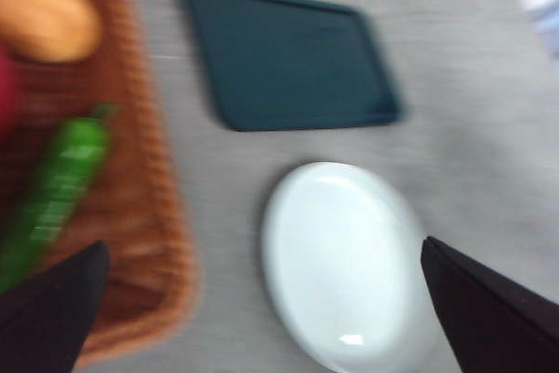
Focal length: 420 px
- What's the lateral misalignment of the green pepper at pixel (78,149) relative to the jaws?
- 12.1 cm to the left
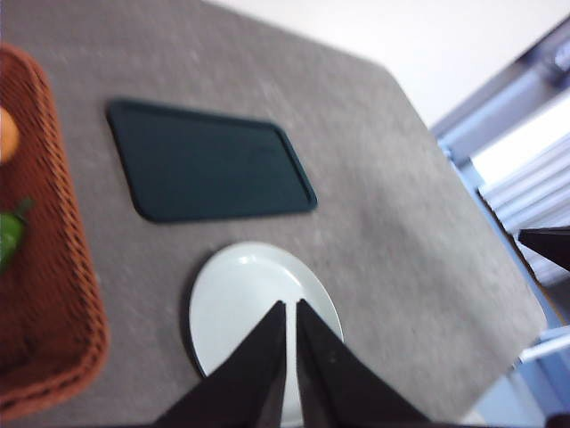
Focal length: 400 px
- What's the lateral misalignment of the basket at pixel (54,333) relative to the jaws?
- 16.0 cm to the left
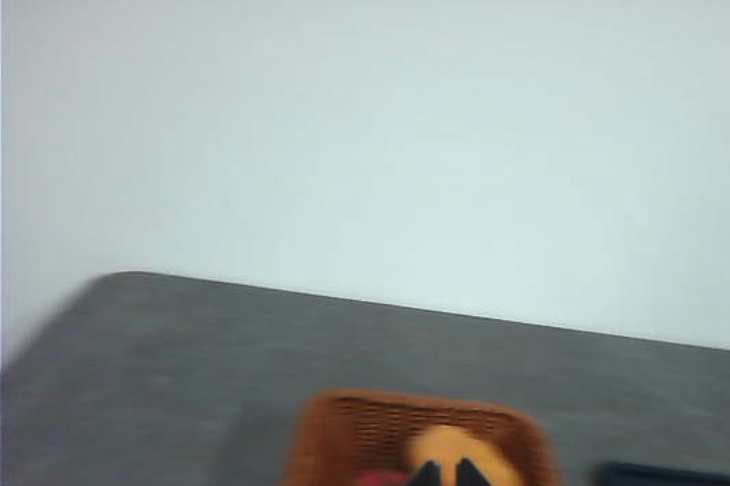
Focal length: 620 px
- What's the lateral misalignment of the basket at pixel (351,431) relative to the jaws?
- 8.1 cm to the left
